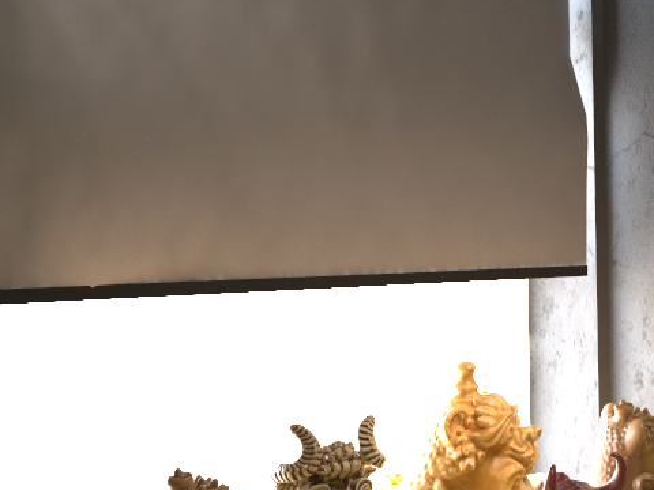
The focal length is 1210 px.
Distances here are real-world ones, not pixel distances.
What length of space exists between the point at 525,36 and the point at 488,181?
0.44 metres

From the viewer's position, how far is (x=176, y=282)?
2664 millimetres

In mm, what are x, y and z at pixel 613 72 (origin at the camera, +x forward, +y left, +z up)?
(3422, -833, 500)

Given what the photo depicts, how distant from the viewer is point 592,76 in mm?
3428

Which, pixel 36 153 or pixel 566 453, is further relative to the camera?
pixel 566 453

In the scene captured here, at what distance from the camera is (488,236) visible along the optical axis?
319 centimetres

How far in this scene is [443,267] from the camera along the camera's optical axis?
310 cm

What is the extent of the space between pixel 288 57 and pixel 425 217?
56 cm

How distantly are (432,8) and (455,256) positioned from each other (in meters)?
0.65

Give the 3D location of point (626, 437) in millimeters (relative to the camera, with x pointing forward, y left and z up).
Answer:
(2563, -640, -414)

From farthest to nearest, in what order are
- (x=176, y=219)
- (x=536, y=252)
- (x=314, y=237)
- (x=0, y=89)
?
1. (x=536, y=252)
2. (x=314, y=237)
3. (x=176, y=219)
4. (x=0, y=89)

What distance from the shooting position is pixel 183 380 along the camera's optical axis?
299 cm

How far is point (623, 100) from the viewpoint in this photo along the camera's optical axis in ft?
11.1

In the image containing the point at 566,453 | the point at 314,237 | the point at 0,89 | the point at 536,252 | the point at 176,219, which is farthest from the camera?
the point at 566,453

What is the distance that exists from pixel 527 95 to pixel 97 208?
1298 mm

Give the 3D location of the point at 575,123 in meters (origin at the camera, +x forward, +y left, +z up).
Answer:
(3.37, -0.71, 0.35)

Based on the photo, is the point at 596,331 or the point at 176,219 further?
the point at 596,331

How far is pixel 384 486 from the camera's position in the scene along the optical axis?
8.27 ft

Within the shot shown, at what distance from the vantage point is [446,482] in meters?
2.24

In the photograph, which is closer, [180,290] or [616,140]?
[180,290]

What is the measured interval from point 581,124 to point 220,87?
118 cm

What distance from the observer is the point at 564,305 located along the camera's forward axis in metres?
3.54

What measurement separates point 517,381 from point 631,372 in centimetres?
39
